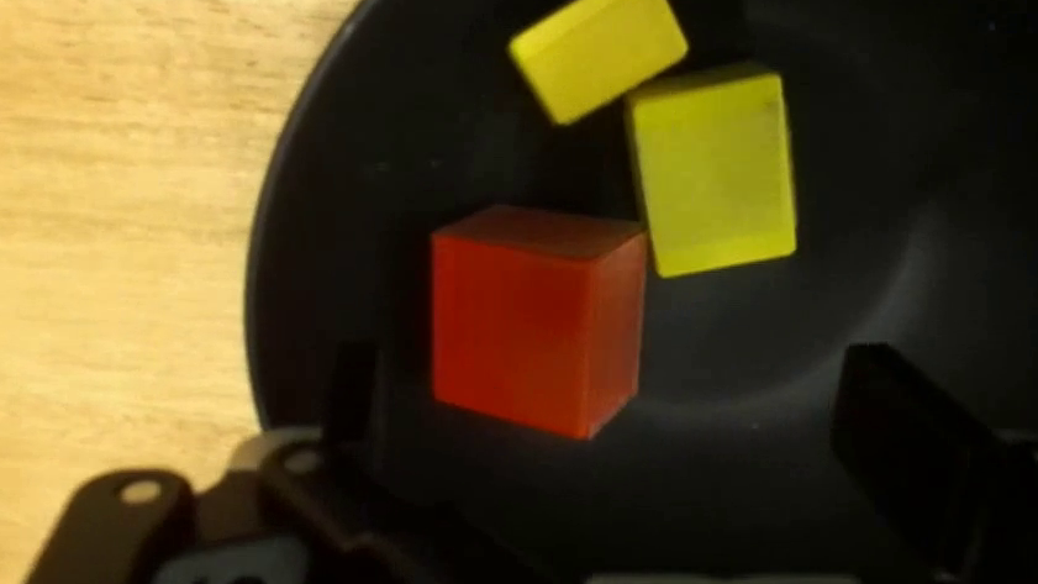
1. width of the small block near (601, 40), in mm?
28 mm.
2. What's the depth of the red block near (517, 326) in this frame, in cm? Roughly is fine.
17 cm.
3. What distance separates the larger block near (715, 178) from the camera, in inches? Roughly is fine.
7 in.
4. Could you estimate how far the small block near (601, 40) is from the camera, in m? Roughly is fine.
0.16 m.
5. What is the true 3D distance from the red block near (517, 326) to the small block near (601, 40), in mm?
54 mm.
